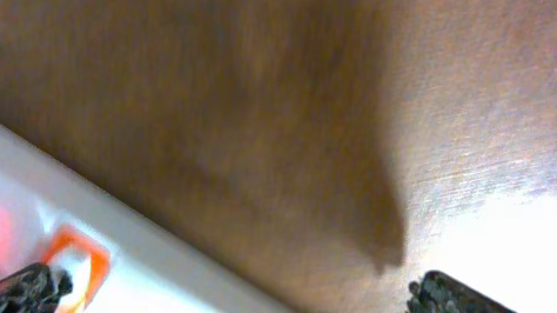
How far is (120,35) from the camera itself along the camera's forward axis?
9.7 cm

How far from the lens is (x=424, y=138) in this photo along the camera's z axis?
9.9 centimetres

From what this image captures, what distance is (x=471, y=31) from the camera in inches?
3.57

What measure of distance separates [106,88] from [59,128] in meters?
0.021

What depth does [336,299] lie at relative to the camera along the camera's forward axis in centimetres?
11.7

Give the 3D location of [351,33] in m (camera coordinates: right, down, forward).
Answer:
(0.017, -0.029, 0.093)

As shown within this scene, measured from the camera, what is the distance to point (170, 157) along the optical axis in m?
0.107

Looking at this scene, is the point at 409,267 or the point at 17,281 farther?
the point at 409,267

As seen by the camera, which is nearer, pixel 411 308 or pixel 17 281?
pixel 17 281

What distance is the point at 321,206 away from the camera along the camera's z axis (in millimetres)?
108

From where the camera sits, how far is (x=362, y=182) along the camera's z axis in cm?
10.5

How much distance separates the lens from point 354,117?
0.325 feet

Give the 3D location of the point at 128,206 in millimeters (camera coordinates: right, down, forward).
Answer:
(-46, 15, 113)

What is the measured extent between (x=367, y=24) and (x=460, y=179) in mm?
46

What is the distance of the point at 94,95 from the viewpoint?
103 millimetres

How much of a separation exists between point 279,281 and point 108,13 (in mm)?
90

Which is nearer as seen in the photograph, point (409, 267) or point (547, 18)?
point (547, 18)

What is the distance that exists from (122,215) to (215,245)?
29 millimetres

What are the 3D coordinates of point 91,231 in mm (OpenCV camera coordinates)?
(-49, 20, 95)

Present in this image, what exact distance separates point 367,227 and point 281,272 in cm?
2.9

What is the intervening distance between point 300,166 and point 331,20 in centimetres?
3.8
